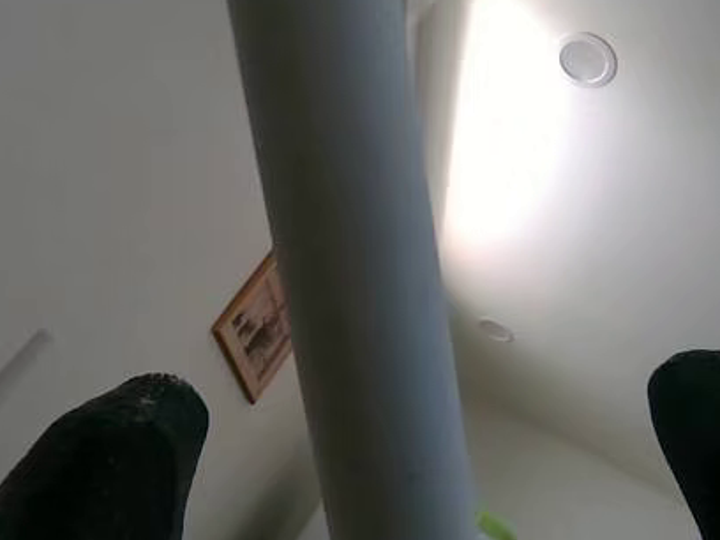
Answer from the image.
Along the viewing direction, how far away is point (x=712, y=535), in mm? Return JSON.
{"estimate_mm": 84}
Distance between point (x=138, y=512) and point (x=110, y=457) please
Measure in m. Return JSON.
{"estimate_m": 0.007}
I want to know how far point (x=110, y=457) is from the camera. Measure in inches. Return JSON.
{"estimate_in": 2.9}
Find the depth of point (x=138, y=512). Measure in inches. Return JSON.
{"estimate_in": 2.9}
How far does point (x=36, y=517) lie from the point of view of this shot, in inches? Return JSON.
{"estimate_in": 2.6}
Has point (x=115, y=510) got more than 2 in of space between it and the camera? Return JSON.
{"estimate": true}
